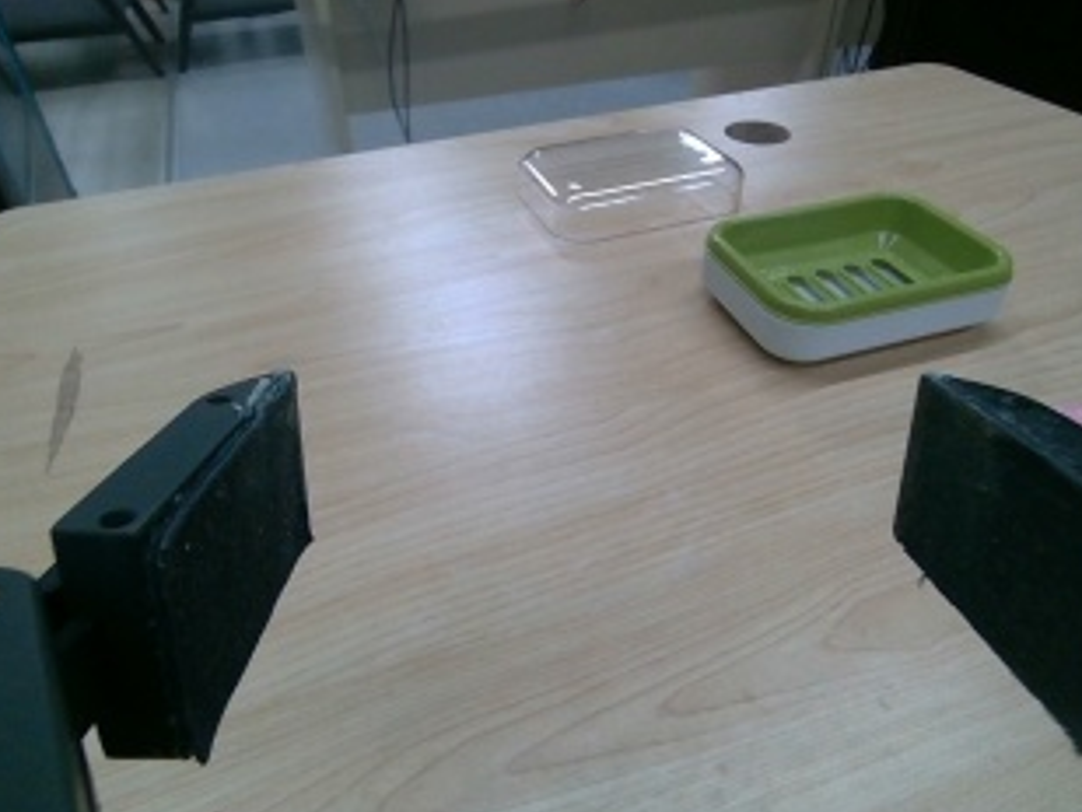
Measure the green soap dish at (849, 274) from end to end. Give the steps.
Actual span ≈ 13.7 cm
Endpoints: (719, 299), (1002, 249)
Span in the image = √((1002 - 719)² + (299 - 249)²) = 287 px
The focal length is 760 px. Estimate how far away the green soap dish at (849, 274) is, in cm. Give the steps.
Depth = focal length · actual span / span in the image = 760 · 13.7 / 287 = 36.3 cm
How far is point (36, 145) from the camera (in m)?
1.718
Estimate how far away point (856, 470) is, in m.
0.305
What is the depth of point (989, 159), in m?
0.522
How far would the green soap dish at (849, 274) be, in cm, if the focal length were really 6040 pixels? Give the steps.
Depth = focal length · actual span / span in the image = 6040 · 13.7 / 287 = 288.3 cm
